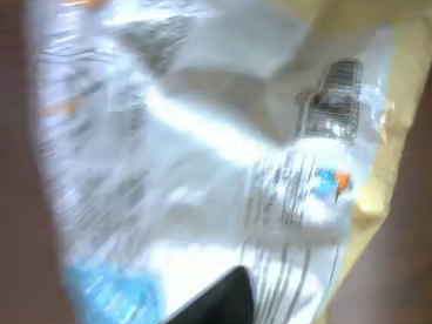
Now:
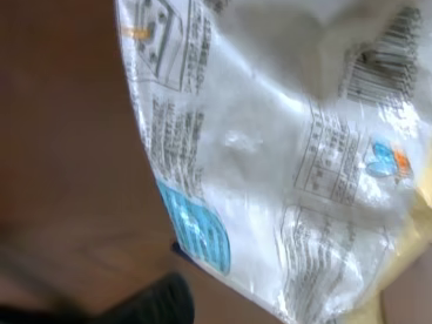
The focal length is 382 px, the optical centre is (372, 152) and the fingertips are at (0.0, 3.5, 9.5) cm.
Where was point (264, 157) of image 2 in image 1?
[212, 205]
